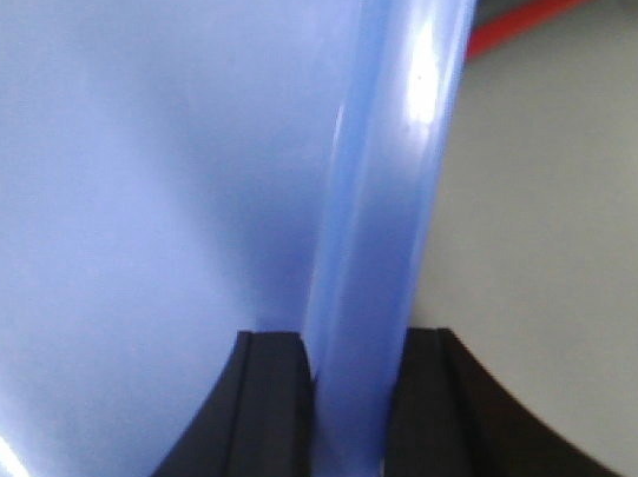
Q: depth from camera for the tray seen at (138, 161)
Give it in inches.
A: Roughly 6.3 in from the viewpoint.
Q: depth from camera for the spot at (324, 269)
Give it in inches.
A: Roughly 5.9 in from the viewpoint.
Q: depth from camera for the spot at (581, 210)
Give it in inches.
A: Roughly 40.5 in from the viewpoint.
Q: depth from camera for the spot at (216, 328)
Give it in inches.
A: Roughly 6.6 in from the viewpoint.
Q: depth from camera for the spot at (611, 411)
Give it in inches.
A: Roughly 36.0 in from the viewpoint.
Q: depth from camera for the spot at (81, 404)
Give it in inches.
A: Roughly 6.5 in from the viewpoint.
